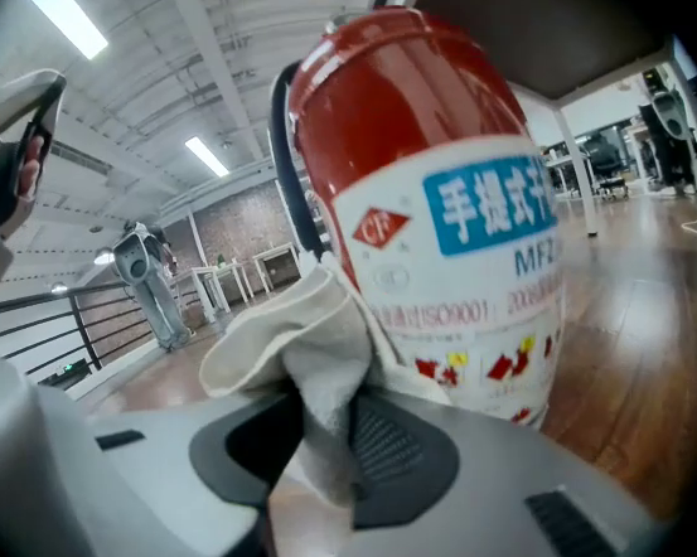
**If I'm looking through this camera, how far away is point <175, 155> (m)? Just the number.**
2.15

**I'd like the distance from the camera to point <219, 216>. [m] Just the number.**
3.50

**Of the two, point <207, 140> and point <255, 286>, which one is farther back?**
point <255, 286>

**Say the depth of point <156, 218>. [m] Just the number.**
3.06

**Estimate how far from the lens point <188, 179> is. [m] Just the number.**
2.92

